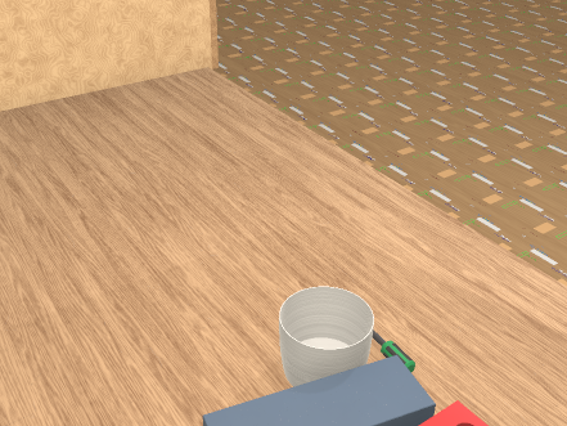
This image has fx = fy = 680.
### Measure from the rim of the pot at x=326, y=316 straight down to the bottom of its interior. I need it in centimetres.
8.6

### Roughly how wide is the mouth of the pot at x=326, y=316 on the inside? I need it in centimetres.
12.0

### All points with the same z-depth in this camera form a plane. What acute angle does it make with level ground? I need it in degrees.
58

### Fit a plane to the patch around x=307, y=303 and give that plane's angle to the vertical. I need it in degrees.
1

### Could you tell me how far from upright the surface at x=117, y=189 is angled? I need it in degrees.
90

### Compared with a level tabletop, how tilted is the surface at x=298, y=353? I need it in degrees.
89

